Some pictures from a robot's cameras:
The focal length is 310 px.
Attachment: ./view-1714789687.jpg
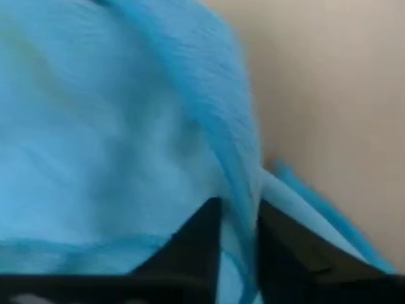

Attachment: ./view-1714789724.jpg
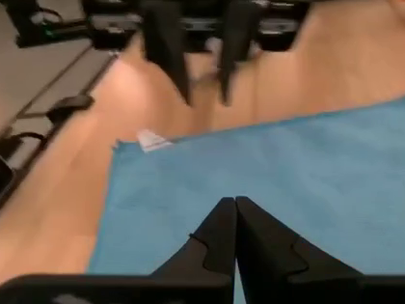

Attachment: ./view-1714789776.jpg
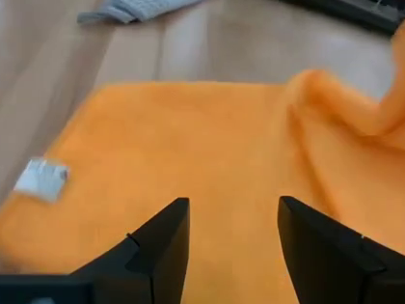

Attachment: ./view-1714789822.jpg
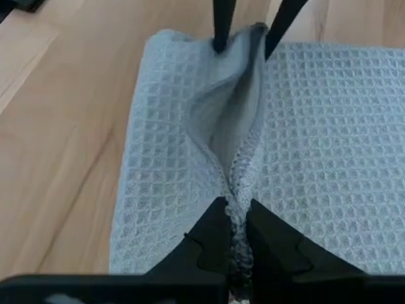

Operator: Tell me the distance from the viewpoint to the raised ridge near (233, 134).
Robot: Approx. 180 mm.
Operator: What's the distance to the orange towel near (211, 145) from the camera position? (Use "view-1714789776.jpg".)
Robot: Approx. 217 mm.
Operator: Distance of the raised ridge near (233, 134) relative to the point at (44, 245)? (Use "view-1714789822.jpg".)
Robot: Approx. 116 mm.
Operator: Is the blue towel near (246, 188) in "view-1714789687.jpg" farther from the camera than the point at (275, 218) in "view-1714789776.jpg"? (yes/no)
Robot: No.
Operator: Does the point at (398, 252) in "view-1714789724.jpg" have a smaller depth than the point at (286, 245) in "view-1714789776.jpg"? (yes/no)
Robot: No.
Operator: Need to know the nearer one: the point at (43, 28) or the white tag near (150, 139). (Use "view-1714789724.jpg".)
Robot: The white tag near (150, 139).
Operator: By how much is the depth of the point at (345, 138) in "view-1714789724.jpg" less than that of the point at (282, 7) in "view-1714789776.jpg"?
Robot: 229 mm.
